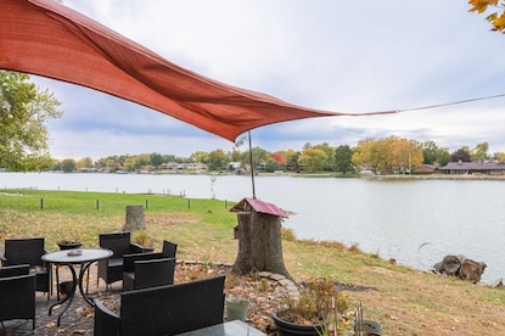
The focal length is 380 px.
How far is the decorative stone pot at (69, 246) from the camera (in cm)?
546.5
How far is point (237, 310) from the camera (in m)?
4.066
